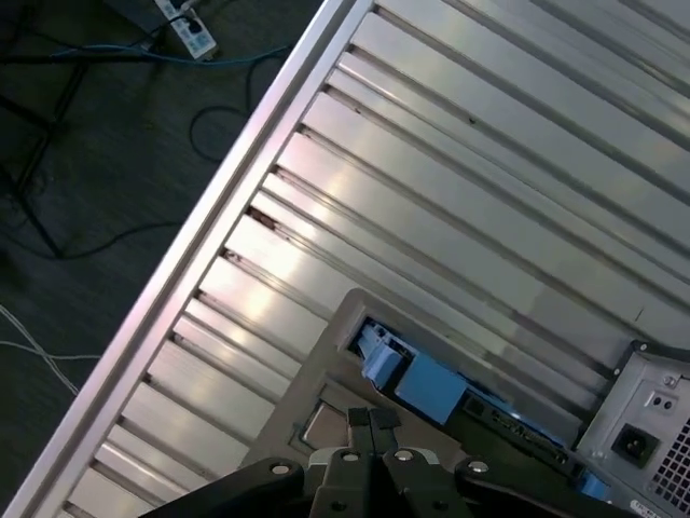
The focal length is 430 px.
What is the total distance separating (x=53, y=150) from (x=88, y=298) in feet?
1.379

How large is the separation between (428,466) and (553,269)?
29.0cm

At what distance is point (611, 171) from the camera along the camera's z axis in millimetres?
355

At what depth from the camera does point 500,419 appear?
0.637ft

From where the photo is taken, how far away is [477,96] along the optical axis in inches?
14.06

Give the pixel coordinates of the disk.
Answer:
[431,386]

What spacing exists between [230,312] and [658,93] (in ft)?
1.326

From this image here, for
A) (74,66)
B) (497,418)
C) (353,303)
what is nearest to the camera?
(497,418)

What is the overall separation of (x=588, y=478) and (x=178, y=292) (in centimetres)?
29.9

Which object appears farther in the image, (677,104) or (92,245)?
(92,245)

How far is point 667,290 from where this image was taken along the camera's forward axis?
0.352 metres

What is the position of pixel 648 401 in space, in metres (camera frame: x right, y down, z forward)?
(0.230, 0.103, 0.317)

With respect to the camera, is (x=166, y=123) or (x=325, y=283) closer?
(x=325, y=283)

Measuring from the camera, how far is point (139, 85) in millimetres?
1185

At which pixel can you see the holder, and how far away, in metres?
(325, 357), 0.337 metres

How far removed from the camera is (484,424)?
7.58 inches

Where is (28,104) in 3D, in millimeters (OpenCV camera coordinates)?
(-857, -436, 1155)

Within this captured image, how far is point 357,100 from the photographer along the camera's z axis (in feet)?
1.171

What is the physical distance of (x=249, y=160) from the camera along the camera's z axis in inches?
14.10
